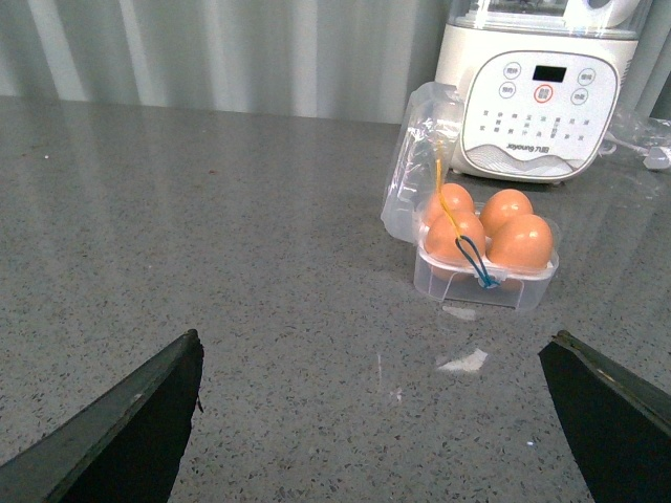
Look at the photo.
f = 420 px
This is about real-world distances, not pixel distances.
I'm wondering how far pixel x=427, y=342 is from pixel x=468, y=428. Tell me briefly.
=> About 6.6cm, straight-line.
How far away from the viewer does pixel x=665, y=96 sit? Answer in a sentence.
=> Pixel x=665, y=96 sits about 66.5cm away.
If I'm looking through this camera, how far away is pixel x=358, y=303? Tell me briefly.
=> Maybe 31.0cm.
